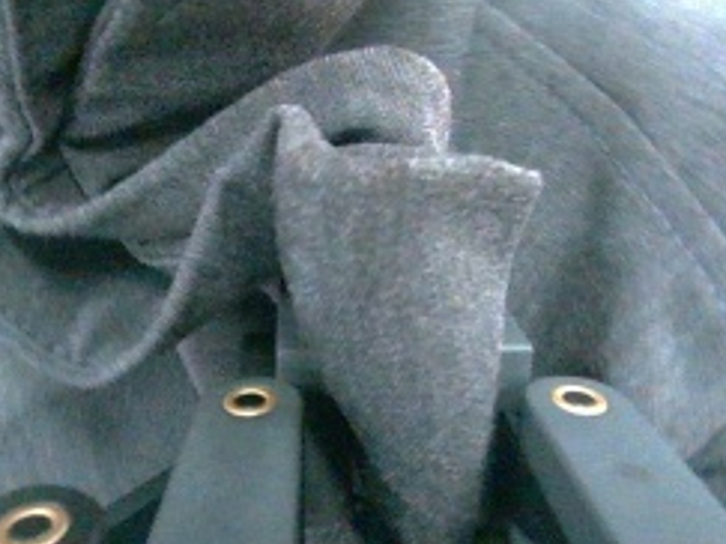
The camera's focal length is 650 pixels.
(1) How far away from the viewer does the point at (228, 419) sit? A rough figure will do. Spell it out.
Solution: Seven centimetres
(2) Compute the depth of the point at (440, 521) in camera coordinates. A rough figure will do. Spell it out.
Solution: Eight centimetres
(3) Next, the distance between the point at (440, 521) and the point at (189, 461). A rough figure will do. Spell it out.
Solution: Three centimetres
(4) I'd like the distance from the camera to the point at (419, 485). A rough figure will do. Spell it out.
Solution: Eight centimetres
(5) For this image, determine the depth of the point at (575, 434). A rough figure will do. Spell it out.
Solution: Seven centimetres
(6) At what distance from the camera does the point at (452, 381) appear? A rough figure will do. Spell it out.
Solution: Seven centimetres
